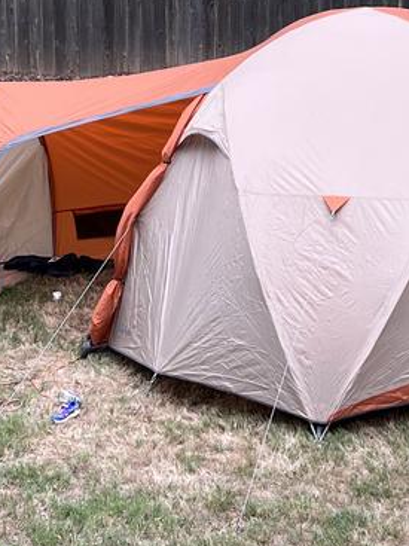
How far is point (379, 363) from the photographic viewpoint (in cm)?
517

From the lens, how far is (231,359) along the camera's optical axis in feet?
17.7

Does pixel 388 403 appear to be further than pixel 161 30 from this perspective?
No

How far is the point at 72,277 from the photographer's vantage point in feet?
23.5

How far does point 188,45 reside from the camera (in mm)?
11809

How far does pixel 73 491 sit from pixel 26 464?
0.29m

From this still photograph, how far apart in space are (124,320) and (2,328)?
83 centimetres

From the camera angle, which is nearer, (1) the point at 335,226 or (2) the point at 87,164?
(1) the point at 335,226

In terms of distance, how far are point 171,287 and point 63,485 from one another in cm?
121

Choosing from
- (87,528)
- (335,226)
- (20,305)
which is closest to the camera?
(87,528)

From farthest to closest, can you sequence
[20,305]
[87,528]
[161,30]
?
[161,30] → [20,305] → [87,528]

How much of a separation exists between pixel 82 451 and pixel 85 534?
0.66 m

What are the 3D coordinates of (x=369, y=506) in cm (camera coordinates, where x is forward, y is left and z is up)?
(465, -65, -92)

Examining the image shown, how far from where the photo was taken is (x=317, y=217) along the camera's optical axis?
5.36m

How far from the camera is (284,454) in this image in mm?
5041

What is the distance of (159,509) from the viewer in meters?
4.65

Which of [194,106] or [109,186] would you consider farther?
[109,186]

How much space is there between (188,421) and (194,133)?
1433 mm

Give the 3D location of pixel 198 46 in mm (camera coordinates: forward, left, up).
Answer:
(11786, 62, 2323)

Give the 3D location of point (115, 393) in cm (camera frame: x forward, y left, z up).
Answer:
(562, 43, -57)

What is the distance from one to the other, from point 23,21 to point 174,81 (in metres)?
6.11

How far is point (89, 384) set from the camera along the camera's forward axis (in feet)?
18.7

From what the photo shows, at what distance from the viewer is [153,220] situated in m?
5.88
